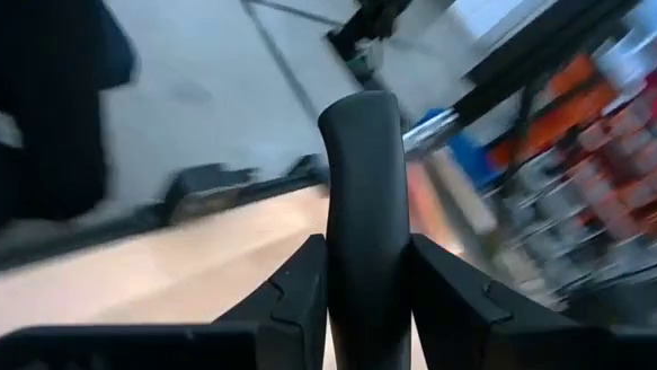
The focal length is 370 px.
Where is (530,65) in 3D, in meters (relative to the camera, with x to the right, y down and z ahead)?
(0.276, -0.163, 0.491)

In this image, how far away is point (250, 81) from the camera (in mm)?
1960

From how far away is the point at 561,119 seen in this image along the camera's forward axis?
213.4 cm

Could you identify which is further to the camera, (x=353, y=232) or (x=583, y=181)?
(x=583, y=181)

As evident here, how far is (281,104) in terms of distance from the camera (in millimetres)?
2020

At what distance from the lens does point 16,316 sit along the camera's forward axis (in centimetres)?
21.0

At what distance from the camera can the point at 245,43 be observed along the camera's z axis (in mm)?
2126

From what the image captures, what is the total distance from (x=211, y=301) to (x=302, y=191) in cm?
17.1

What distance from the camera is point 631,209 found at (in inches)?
73.73

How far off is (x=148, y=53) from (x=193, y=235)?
1.60 m

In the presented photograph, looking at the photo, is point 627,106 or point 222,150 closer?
point 222,150

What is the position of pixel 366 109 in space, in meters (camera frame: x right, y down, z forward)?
(0.011, -0.021, 0.103)

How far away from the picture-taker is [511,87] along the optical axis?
51.2 cm

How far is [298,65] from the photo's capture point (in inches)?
92.81

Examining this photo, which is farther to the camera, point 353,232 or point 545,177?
point 545,177

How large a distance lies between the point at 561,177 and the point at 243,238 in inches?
88.23

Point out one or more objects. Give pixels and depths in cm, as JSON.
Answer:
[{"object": "black knife handle", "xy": [363, 208], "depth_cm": 9.5}]

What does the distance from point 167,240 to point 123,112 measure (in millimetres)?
1291
